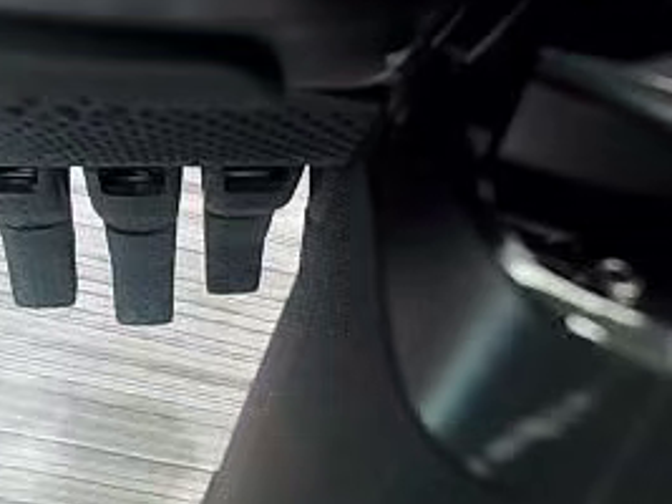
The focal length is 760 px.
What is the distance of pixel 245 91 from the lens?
0.234 feet

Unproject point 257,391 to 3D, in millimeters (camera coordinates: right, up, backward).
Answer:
(-9, -16, -84)

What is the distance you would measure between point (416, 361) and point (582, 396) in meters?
0.01

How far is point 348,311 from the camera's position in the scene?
6.6cm

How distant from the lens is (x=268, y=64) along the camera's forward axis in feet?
0.21

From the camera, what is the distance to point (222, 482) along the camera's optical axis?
0.09m

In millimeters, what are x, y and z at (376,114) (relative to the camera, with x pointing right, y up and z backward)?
(4, 14, -78)

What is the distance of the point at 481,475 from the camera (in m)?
0.06

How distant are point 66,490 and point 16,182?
0.47 meters

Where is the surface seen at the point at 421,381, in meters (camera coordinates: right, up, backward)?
(0.006, -0.010, -0.059)

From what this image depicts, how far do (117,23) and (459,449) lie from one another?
1.62 inches

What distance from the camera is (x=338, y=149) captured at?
0.300 ft

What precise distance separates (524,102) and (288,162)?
43 millimetres

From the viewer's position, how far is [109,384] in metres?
0.55

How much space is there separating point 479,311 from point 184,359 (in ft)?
1.78

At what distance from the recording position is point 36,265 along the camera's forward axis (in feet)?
0.50

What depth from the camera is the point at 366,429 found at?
63 mm

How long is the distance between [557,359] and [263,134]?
0.04 metres
